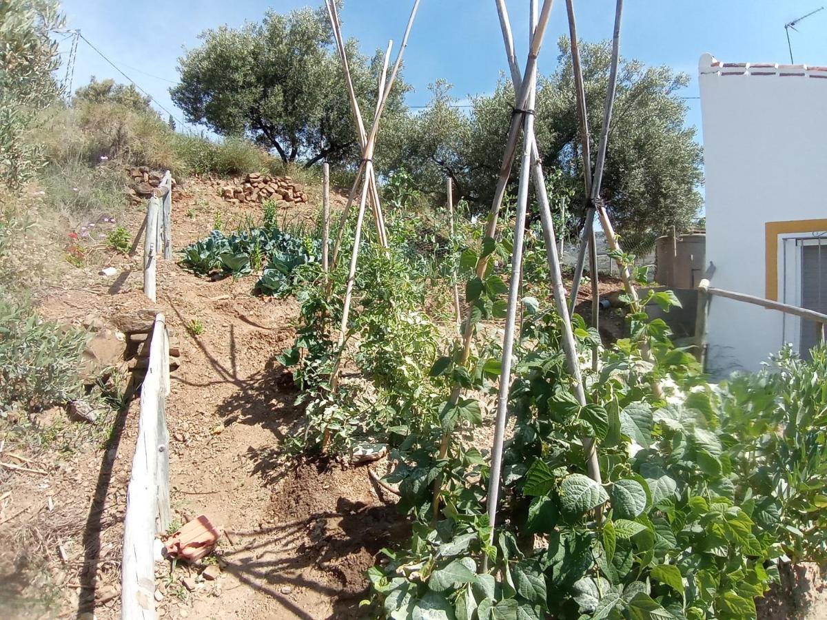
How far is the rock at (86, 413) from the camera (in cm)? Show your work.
Opposite edges: (66, 406), (101, 414)
Actual size: about 22.3 cm
Size in the image = sqrt((101 - 66)^2 + (414 - 406)^2) = 36 px
Focal length: about 510 px
Distance from the camera = focal length * actual size / size in the image = 510 * 22.3 / 36 = 315.9 cm
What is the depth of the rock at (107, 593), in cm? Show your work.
Opposite edges: (94, 601), (120, 590)
Actual size: about 11.7 cm
Size in the image = sqrt((120 - 94)^2 + (601 - 590)^2) = 28 px
Distance from the camera = focal length * actual size / size in the image = 510 * 11.7 / 28 = 213.1 cm
